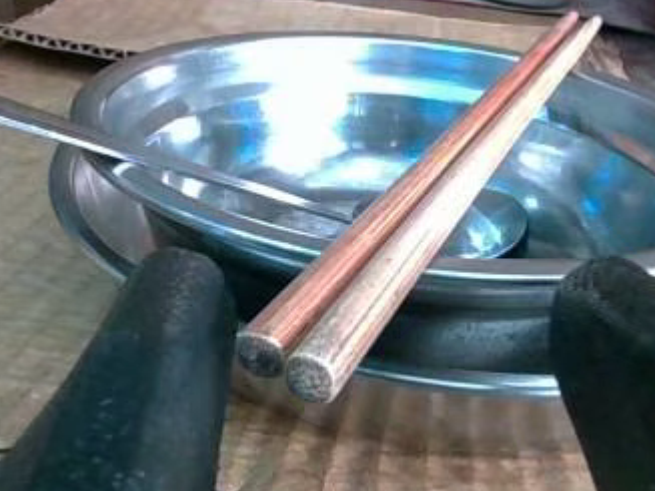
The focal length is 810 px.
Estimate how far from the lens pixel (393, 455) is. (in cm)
Approximately 14 centimeters.
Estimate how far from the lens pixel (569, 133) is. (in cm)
Approximately 21 centimeters.
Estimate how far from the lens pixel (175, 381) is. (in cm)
Approximately 7 centimeters.
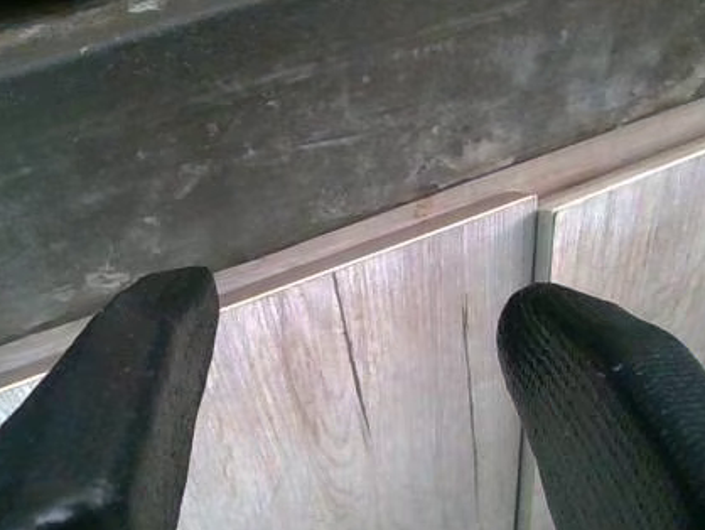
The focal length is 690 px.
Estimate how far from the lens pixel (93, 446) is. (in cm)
Approximately 6 centimeters.
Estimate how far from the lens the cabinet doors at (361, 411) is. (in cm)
Approximately 27 centimeters.
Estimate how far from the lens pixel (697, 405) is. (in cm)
Approximately 7 centimeters.
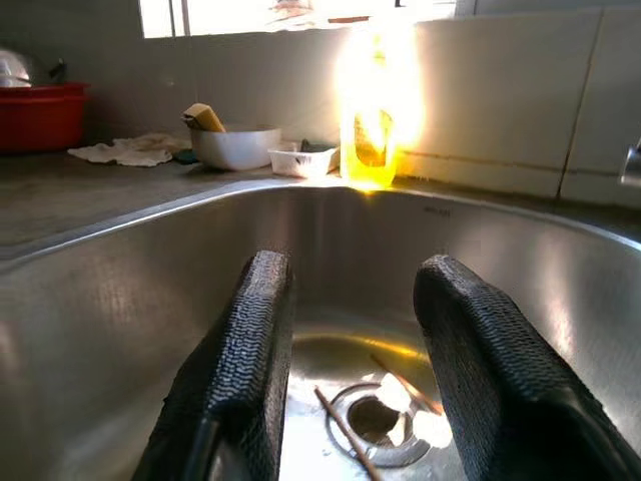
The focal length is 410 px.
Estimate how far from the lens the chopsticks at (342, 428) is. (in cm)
Approximately 41 centimeters.
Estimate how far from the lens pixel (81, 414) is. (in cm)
Approximately 33 centimeters.
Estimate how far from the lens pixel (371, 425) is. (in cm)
Approximately 41 centimeters.
